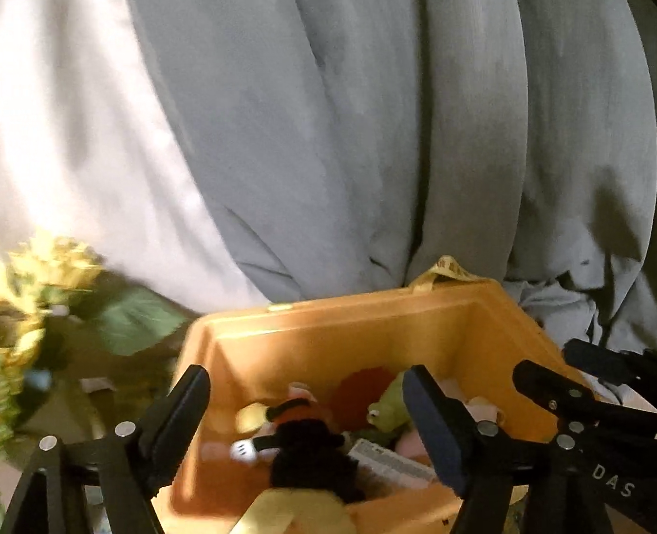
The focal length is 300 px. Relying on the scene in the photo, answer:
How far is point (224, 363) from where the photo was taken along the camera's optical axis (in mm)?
245

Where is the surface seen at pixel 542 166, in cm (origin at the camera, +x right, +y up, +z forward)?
(24.4, 11.7, 26.2)

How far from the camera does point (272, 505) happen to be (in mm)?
94

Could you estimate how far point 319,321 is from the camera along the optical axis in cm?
25.5

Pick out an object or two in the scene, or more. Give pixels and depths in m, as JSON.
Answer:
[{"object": "green frog toy", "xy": [387, 409], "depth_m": 0.230}, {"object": "black plush", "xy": [310, 455], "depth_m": 0.191}, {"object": "orange bin", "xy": [358, 319], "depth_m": 0.260}]

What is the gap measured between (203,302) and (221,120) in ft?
0.640

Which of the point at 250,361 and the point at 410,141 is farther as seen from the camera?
the point at 250,361

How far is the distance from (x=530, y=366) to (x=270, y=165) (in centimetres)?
21.3

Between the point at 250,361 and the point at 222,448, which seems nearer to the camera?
the point at 222,448

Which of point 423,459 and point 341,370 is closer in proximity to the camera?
point 423,459

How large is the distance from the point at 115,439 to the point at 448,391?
1.116 ft

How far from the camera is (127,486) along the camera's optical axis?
4.3 cm

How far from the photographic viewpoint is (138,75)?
207 mm

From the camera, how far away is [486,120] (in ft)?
0.648

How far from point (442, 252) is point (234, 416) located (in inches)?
9.66

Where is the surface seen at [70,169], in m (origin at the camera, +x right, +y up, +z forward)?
(-0.219, 0.091, 0.177)

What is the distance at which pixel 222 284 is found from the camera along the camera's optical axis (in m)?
0.322

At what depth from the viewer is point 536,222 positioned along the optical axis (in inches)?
11.96
